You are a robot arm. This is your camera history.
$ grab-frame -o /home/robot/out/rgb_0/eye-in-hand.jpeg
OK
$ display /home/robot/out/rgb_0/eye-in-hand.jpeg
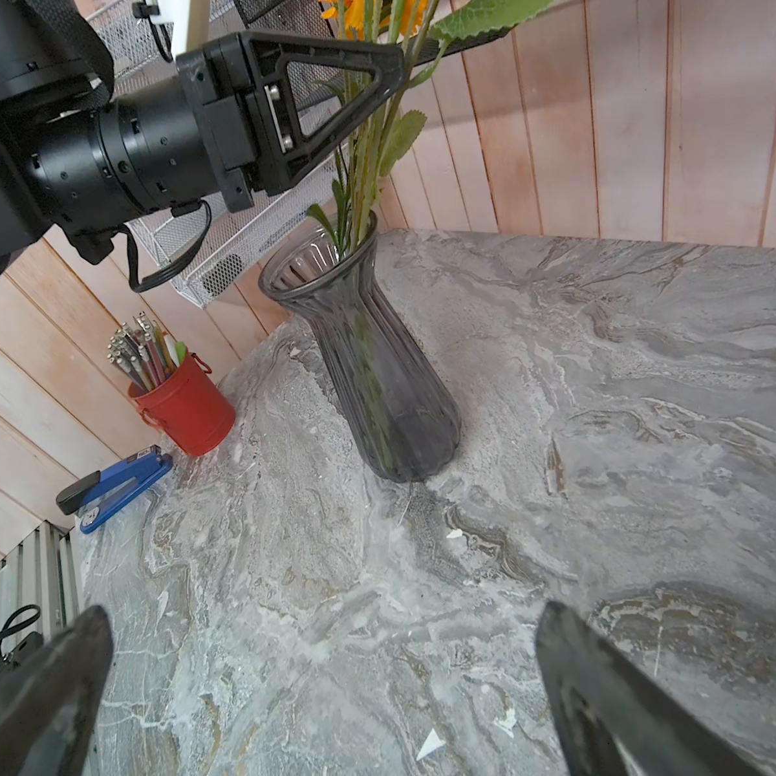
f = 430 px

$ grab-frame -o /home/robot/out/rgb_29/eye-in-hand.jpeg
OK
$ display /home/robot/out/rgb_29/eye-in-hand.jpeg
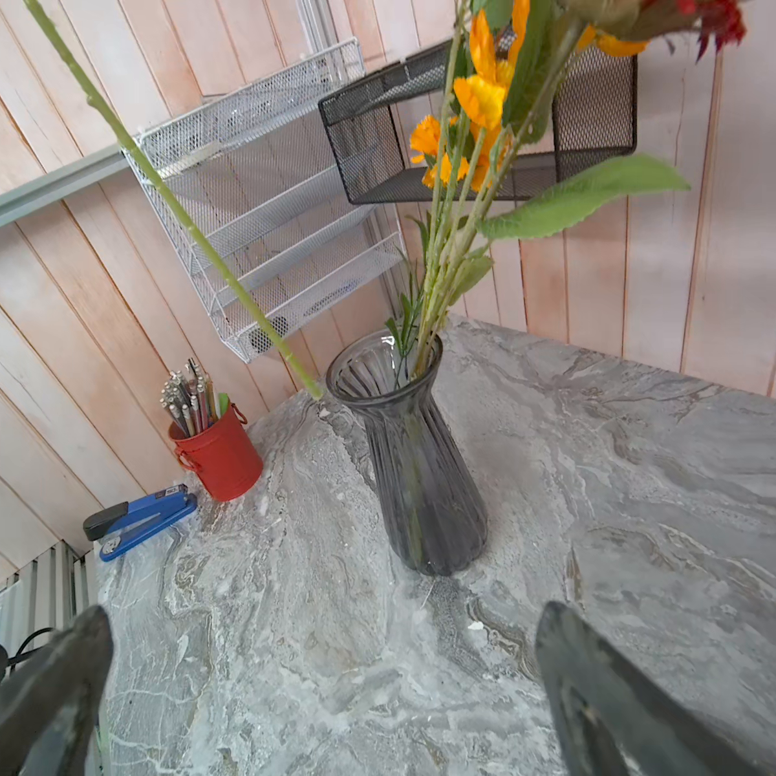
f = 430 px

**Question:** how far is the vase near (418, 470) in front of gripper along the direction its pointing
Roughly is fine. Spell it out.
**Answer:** Nine inches.

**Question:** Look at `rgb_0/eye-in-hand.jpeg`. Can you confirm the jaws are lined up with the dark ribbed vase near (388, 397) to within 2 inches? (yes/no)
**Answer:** No.

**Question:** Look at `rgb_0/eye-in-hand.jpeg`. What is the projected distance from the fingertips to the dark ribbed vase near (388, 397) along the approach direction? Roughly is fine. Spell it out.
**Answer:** Ten inches.

